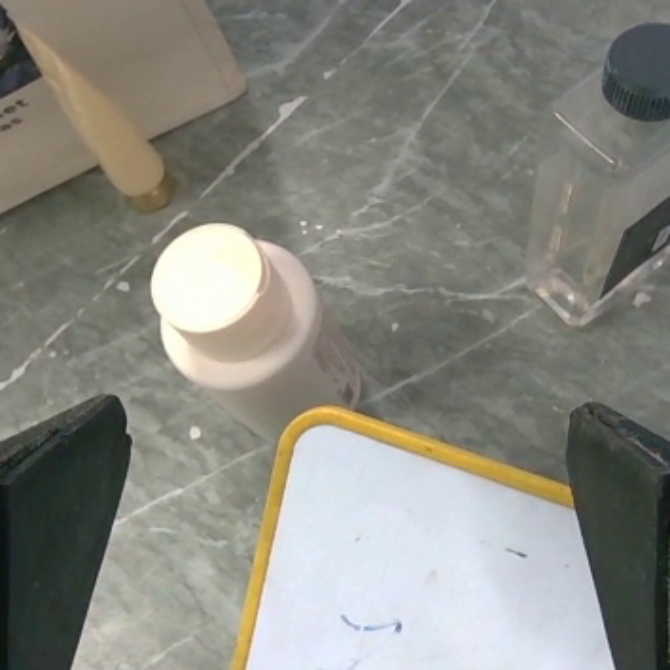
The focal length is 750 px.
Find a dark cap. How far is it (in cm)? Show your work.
Position in the image: (653, 74)
Opposite edges: (637, 120), (669, 25)
Size in the image = sqrt((669 - 637)^2 + (120 - 25)^2) = 100 px
True size ≈ 3.7 cm
Depth = focal length * true size / size in the image = 750 * 3.7 / 100 = 27.8 cm
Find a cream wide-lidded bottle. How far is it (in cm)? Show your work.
Position in the image: (250, 334)
Opposite edges: (178, 368), (316, 294)
Size in the image = sqrt((316 - 178)^2 + (368 - 294)^2) = 157 px
True size ≈ 6.6 cm
Depth = focal length * true size / size in the image = 750 * 6.6 / 157 = 31.5 cm
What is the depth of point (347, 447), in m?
0.274
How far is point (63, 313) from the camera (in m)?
0.474
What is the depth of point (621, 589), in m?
0.116
